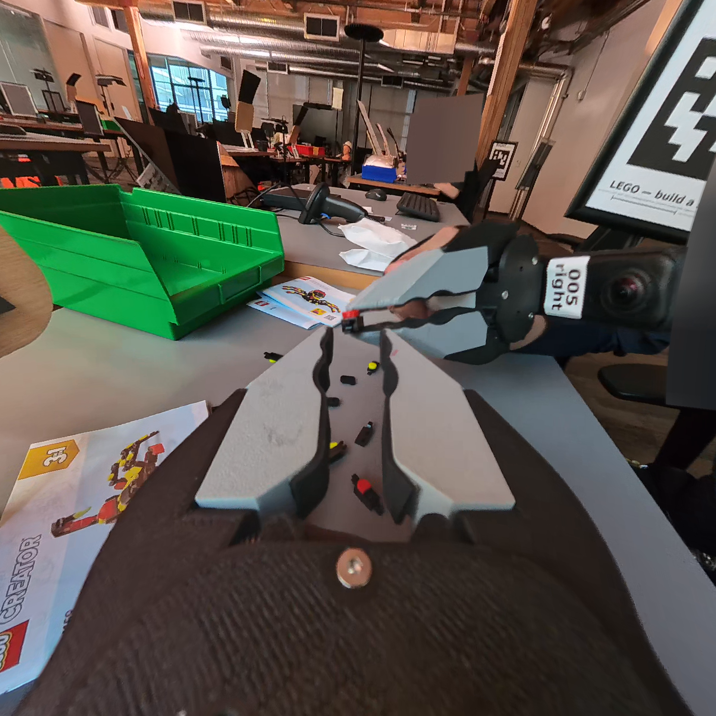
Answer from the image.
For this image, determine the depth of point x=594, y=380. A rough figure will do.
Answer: Point x=594, y=380 sits about 169 centimeters away.
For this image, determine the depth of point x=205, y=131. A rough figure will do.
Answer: Point x=205, y=131 sits about 305 centimeters away.
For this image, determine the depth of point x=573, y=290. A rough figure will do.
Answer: Point x=573, y=290 sits about 20 centimeters away.
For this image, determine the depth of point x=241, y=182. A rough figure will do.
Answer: Point x=241, y=182 sits about 87 centimeters away.
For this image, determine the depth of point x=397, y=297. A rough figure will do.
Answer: Point x=397, y=297 sits about 15 centimeters away.
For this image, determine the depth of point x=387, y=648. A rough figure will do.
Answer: Point x=387, y=648 sits about 4 centimeters away.
